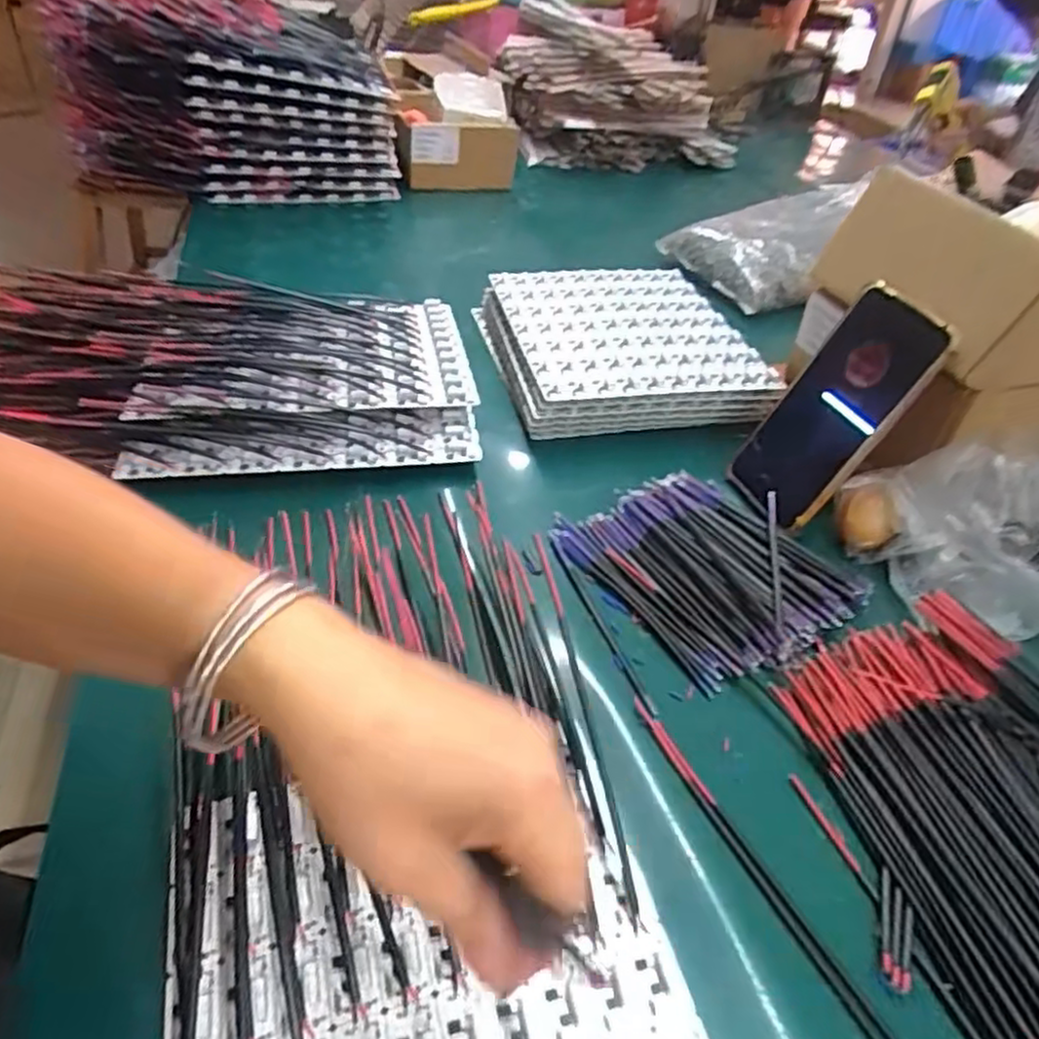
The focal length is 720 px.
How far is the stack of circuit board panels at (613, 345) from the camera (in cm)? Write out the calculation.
Edge pixels: (492, 359), (757, 351)
True span parallel to the image plane ≈ 24.0 cm
Span in the image = √((757 − 492)² + (359 − 351)²) = 265 px
Distance from the camera = focal length × true span / span in the image = 720 × 24.0 / 265 = 65.2 cm
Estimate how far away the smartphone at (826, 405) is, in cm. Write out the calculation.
Edge pixels: (918, 309), (759, 513)
True span parallel to the image plane ≈ 17.8 cm
Span in the image = √((918 − 759)² + (513 − 309)²) = 259 px
Distance from the camera = focal length × true span / span in the image = 720 × 17.8 / 259 = 49.5 cm
